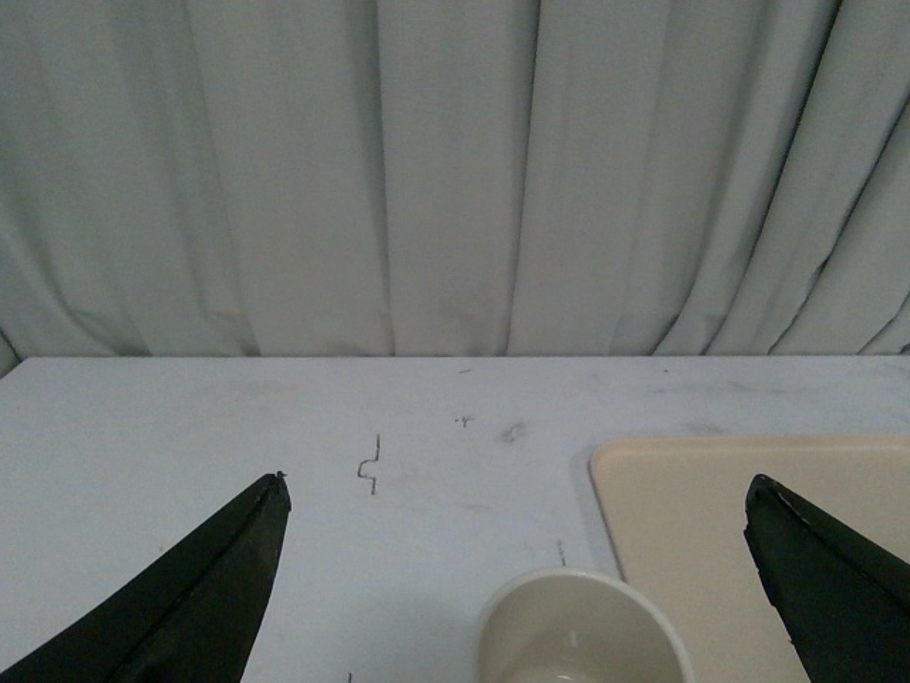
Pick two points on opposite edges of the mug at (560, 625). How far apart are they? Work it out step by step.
Real size: about 8.9 cm
Opposite edges: (481, 625), (671, 625)
Size in the image = 671 - 481 = 190 px
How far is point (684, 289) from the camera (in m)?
0.561
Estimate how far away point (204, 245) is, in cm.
52.3
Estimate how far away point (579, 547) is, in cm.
39.9
